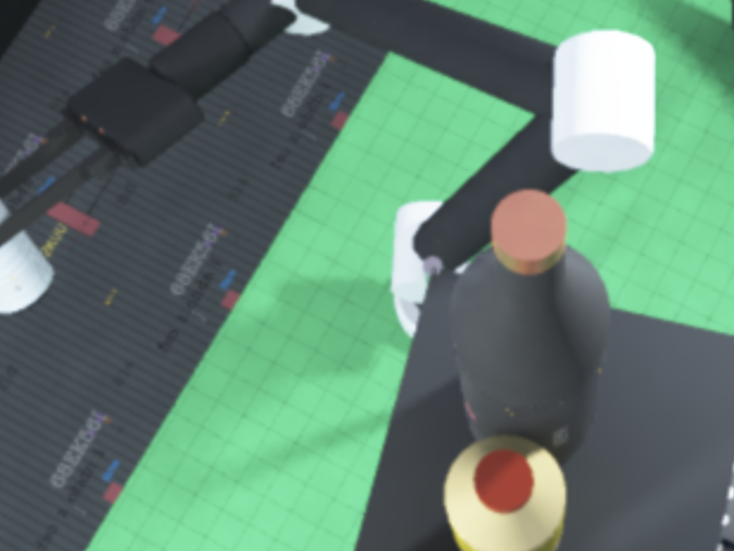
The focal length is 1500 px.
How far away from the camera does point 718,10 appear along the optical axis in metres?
1.288

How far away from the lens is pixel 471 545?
768mm

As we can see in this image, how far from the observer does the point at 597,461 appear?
33.91 inches

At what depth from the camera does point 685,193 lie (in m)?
1.237

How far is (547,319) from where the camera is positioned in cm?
65.4

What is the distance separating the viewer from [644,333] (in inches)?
34.76

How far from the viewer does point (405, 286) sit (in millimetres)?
1086
